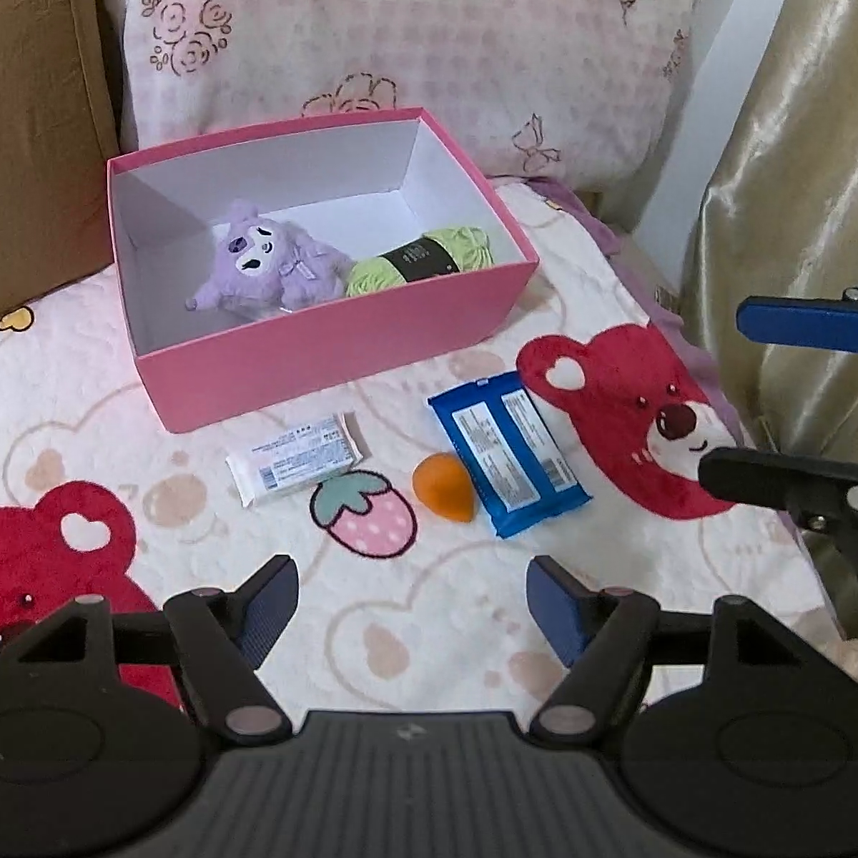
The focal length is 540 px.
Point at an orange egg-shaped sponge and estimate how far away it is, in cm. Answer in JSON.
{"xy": [443, 485], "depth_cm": 36.7}
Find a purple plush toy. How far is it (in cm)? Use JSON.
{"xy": [268, 266], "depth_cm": 36.2}
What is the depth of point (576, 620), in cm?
10.7
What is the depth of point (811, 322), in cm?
14.9
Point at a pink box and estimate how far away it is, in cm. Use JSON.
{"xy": [364, 182], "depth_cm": 48.4}
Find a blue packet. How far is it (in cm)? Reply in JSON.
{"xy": [495, 427], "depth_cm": 41.0}
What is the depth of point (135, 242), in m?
0.416
